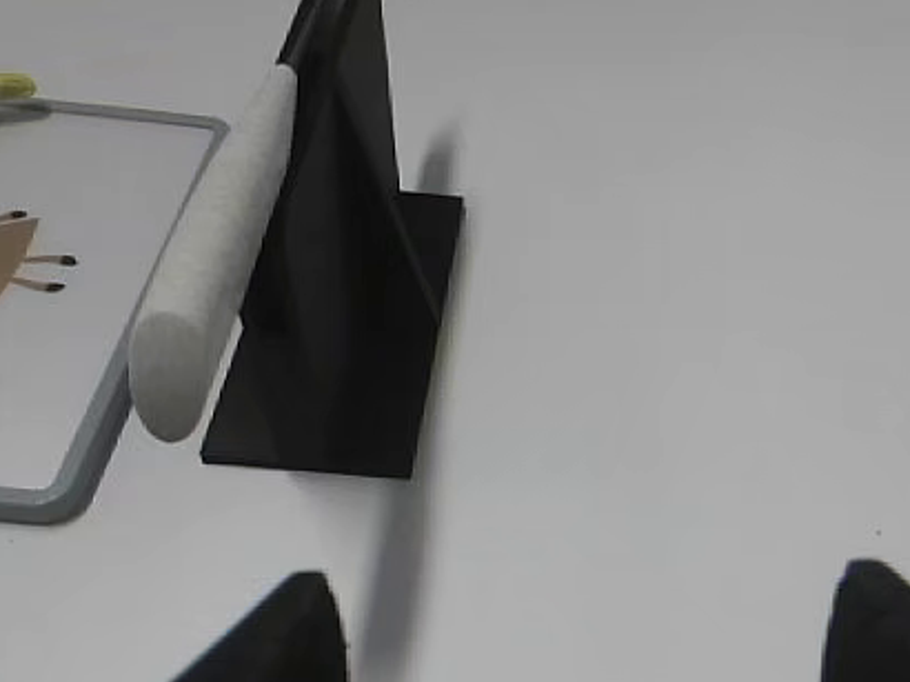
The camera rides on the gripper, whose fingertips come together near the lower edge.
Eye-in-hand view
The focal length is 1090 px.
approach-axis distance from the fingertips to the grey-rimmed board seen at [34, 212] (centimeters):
36.9
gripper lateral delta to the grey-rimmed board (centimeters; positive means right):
-23.0
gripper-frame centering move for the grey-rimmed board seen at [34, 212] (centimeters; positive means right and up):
-23.0, -3.7
